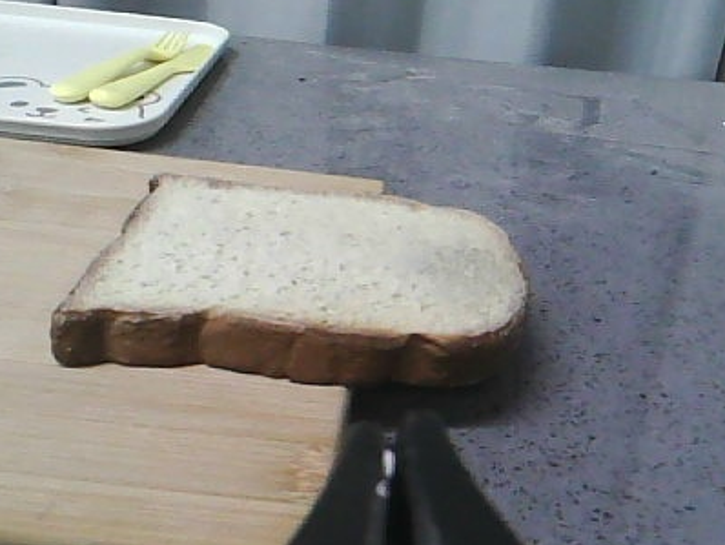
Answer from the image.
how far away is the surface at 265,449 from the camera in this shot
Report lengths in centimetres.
23
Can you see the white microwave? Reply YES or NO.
NO.
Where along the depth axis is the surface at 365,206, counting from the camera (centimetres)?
33
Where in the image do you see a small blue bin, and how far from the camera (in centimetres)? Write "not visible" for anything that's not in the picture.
not visible
